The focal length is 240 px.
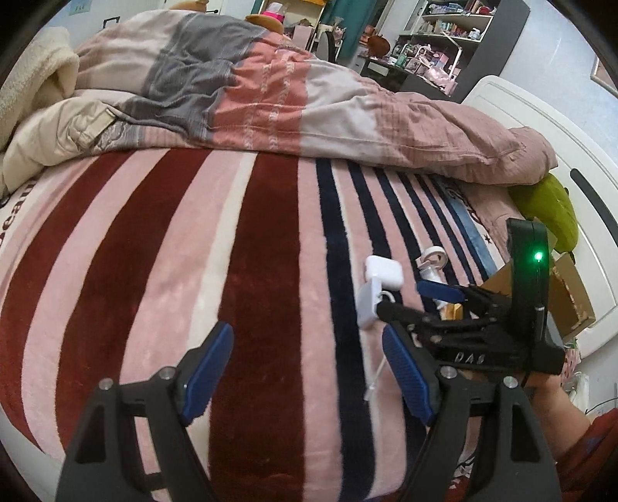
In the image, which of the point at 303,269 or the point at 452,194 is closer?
the point at 303,269

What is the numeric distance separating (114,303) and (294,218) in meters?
0.230

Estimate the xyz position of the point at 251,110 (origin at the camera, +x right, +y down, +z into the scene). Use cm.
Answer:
(-9.5, -25.4, 33.2)

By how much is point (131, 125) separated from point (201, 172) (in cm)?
18.4

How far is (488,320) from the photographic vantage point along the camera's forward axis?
13.9 centimetres

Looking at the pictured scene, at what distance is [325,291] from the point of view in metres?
0.245

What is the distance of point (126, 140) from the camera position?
0.265 metres

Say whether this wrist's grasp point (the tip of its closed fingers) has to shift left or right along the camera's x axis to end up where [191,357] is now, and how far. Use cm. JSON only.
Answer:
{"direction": "left", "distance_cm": 4.8}

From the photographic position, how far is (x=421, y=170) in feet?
1.826

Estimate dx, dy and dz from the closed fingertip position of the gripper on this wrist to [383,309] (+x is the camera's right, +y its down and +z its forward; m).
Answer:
(0.059, 0.003, 0.045)

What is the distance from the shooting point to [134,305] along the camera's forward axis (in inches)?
6.54

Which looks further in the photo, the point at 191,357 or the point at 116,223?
the point at 116,223

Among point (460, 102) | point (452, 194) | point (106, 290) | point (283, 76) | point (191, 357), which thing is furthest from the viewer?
point (460, 102)

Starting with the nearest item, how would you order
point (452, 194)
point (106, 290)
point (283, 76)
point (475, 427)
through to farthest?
point (106, 290) → point (475, 427) → point (283, 76) → point (452, 194)

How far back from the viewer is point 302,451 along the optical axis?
5.55 inches

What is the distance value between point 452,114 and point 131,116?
0.703m

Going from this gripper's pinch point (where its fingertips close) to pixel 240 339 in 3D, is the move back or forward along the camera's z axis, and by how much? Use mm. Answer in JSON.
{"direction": "forward", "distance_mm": 54}

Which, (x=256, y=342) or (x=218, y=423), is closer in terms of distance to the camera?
(x=218, y=423)

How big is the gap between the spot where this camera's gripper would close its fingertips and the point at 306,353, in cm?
8.0

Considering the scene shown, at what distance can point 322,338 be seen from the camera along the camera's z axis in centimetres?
21.0

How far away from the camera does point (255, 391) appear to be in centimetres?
16.2

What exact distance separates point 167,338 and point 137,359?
0.033 meters

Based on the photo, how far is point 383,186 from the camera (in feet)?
1.448

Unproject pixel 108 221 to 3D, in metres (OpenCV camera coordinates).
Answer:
(-0.229, -0.046, 0.198)

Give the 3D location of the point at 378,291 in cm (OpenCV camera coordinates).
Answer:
(7.4, 3.1, 23.8)

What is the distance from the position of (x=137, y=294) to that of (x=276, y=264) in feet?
0.471

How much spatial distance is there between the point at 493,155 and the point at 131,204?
72.4 cm
